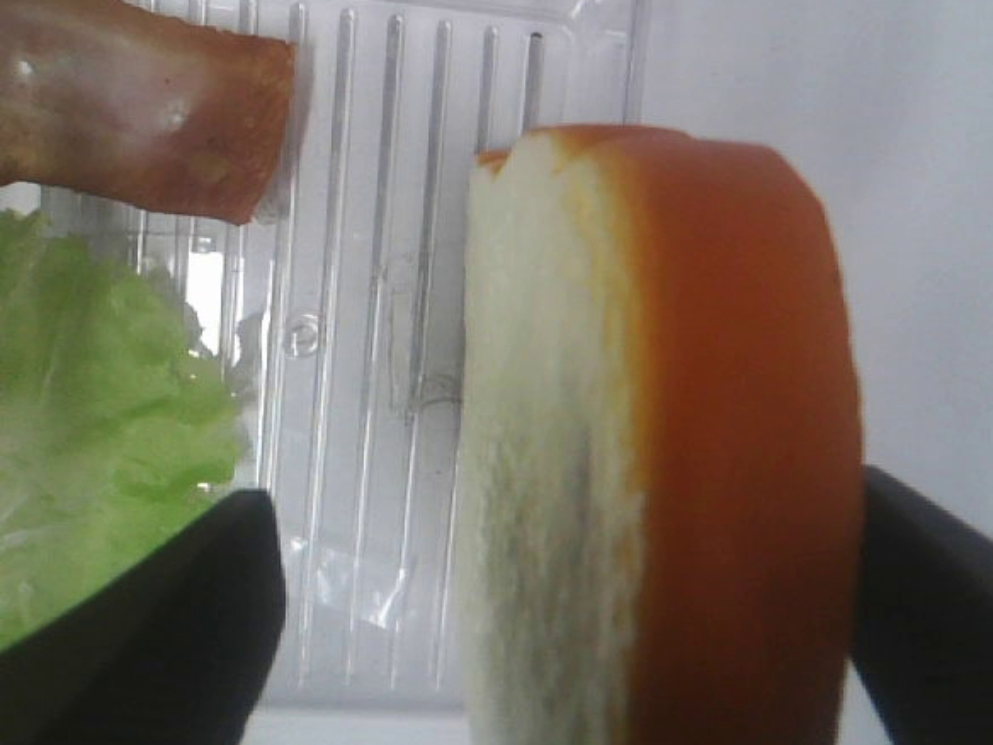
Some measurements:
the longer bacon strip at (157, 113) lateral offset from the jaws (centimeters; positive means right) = -8
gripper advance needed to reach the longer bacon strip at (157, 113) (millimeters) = 93
